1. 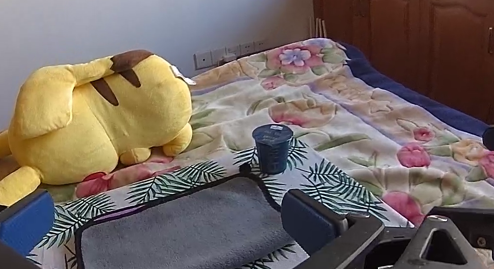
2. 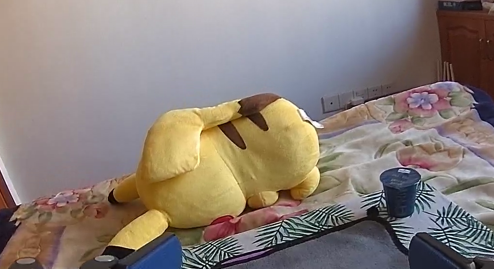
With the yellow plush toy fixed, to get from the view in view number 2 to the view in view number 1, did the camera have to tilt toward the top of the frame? no
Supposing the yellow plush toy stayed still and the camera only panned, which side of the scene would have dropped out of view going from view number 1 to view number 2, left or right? right
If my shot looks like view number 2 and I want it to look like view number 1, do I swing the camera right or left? right
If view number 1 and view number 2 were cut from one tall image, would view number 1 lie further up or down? down
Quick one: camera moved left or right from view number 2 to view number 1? right
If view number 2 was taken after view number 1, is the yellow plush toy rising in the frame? no
